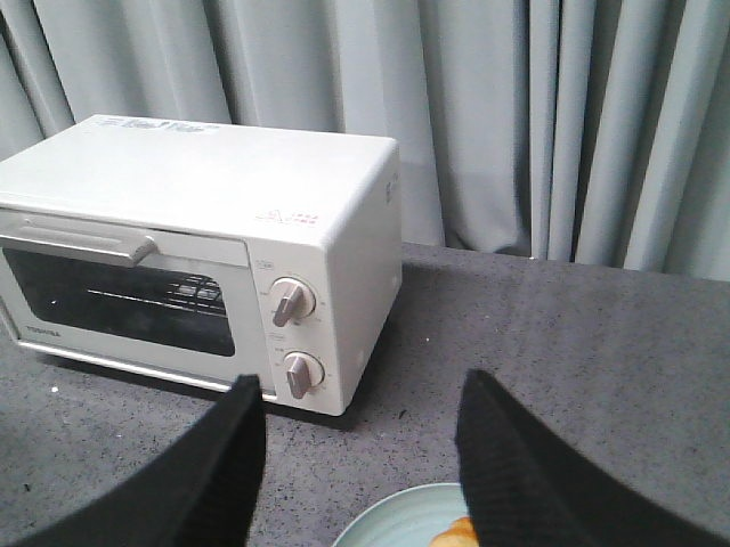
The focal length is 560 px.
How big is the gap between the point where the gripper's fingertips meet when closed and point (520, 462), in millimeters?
43

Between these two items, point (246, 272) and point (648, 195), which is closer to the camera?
point (246, 272)

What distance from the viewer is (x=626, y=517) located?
6.5cm

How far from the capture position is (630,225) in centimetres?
68.7

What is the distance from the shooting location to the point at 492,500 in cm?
9.3

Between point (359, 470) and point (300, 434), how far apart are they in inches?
2.61

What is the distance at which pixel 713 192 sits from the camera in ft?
2.13

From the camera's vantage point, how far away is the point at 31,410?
540 mm

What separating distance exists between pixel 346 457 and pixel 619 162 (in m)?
0.44

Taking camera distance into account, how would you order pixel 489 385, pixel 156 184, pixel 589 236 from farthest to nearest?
pixel 589 236
pixel 156 184
pixel 489 385

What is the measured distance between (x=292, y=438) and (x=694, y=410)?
0.36m

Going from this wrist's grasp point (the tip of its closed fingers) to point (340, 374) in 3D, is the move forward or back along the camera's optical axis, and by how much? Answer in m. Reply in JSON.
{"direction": "forward", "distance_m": 0.334}

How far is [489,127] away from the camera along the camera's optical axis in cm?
67.9

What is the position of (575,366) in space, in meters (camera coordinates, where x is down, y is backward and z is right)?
(0.103, -0.552, 0.202)

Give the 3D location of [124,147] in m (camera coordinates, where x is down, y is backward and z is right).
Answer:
(-0.111, -0.547, -0.238)

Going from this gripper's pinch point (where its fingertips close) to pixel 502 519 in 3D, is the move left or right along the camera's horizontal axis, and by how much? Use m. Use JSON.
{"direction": "right", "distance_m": 0.020}

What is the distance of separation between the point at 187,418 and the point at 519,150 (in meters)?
0.48

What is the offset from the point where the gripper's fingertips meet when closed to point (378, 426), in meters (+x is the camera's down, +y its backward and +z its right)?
(0.116, -0.384, 0.007)

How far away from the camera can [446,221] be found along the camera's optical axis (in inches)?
30.64

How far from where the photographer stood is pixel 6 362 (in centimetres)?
59.8

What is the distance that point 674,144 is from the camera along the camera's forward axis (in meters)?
0.60

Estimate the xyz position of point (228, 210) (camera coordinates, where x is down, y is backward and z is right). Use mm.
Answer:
(-40, -434, -109)

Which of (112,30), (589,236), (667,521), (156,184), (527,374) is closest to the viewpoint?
(667,521)

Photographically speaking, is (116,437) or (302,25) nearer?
(116,437)

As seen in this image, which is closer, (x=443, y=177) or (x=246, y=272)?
(x=246, y=272)

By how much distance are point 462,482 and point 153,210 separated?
15.21 inches

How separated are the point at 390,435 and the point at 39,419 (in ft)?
1.09
